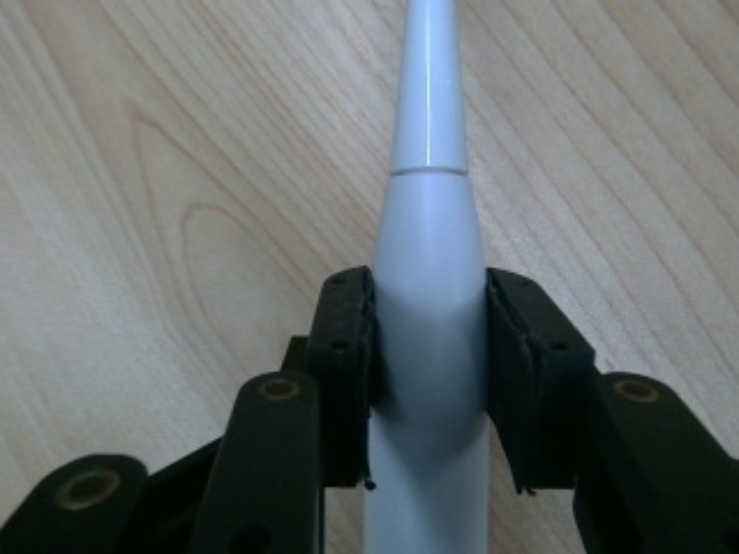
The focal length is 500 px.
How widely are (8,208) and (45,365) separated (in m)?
0.043

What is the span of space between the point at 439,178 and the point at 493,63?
0.050 metres

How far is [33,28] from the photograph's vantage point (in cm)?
13.5

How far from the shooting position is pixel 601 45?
0.117 meters

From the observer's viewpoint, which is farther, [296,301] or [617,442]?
[296,301]

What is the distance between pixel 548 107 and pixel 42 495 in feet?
0.391

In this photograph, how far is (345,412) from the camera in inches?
2.95

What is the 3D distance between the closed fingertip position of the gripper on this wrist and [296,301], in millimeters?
32

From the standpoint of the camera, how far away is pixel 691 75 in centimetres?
11.4

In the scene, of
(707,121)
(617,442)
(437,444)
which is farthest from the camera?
(707,121)

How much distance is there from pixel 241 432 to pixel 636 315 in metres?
0.094

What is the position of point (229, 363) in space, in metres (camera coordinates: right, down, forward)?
(-0.034, 0.021, 0.125)

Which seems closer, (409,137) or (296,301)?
(409,137)

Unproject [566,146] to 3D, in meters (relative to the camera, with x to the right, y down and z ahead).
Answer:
(0.047, -0.031, 0.117)

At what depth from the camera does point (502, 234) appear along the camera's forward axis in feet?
0.388

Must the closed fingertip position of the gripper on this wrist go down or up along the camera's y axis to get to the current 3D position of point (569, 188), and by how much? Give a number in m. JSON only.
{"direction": "up", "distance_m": 0.027}

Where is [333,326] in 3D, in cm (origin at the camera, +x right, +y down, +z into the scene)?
(-0.6, 0.8, 7.9)

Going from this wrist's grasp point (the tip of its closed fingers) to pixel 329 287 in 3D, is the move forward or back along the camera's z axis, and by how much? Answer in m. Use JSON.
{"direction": "back", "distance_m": 0.020}

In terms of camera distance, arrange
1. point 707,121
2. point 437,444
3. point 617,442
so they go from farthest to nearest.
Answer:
point 707,121
point 437,444
point 617,442

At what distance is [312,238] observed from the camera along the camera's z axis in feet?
0.406

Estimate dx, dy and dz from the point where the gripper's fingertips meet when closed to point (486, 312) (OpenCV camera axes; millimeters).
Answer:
(10, 0, -20)

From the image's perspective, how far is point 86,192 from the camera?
13.1 cm

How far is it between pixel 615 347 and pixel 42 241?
145mm

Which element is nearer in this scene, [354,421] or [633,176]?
[354,421]

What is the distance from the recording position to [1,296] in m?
0.133

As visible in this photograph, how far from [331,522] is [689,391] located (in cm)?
8.5

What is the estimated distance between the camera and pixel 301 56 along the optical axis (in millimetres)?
126
